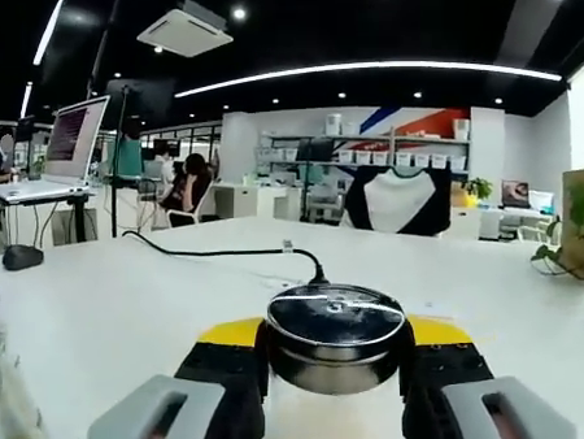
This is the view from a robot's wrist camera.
Which of point [549, 65] or point [479, 274] is the shorter distance from the camera?
Answer: Point [479, 274].
Find the depth of point [269, 214].
Answer: 11.9 ft.
Quick one: depth of point [444, 157]?
Answer: 13.2 ft.
Determine the distance from point [479, 274] to point [261, 47].
Answer: 13.6 ft.
Next, the distance between point [131, 256] and point [567, 153].
Answer: 14.5 ft.
Looking at this photo, is point [131, 256] or point [261, 47] farther from where the picture was taken?
Answer: Point [261, 47].
